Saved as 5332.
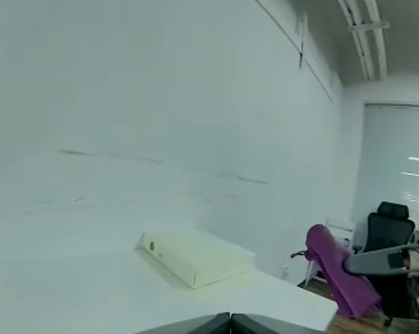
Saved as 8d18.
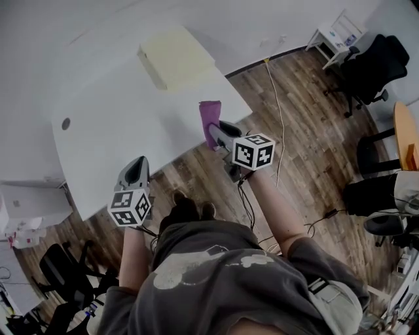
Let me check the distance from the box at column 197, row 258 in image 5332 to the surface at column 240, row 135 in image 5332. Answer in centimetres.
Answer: 70.2 centimeters.
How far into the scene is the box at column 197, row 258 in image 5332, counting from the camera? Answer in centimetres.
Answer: 48.2 centimeters.
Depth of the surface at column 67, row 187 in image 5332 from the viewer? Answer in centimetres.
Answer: 51.2 centimeters.
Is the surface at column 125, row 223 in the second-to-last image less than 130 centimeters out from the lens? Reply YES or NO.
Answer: YES.
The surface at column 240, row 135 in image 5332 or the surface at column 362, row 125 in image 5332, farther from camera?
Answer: The surface at column 362, row 125 in image 5332.
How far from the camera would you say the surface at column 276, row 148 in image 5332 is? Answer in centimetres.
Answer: 126.3 centimeters.
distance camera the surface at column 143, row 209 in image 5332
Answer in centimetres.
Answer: 66.8 centimeters.
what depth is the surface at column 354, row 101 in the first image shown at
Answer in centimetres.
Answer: 241.7 centimeters.
